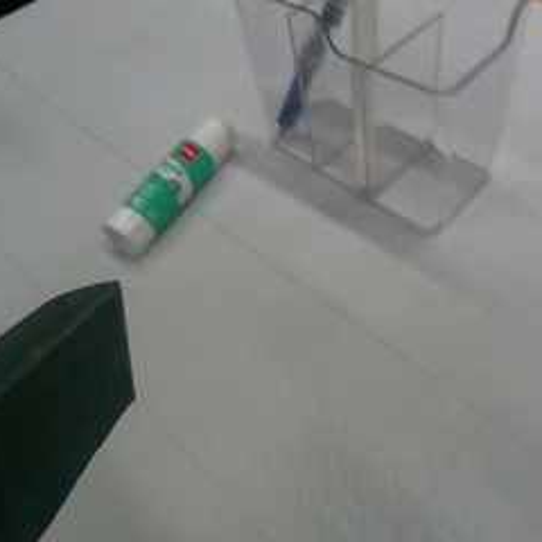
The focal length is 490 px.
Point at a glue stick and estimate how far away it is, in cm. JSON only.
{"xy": [156, 202], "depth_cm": 26.6}
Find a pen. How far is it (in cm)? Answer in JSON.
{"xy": [306, 62], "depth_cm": 23.1}
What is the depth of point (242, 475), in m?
0.198
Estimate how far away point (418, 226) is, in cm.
26.0
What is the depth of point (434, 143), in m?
0.207
